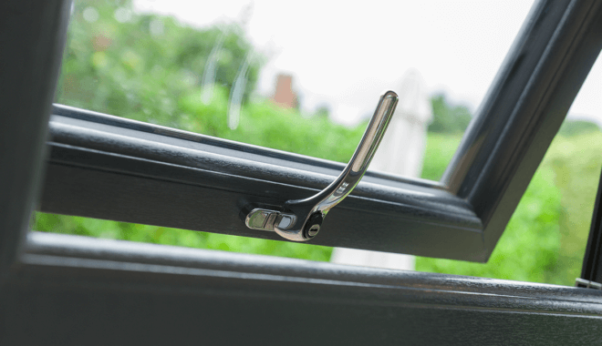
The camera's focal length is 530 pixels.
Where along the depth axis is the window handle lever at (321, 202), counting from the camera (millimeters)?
Maybe 333mm.
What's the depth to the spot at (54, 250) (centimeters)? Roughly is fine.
Close to 23cm.
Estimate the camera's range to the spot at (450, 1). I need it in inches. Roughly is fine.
The spot at (450, 1) sits about 18in away.
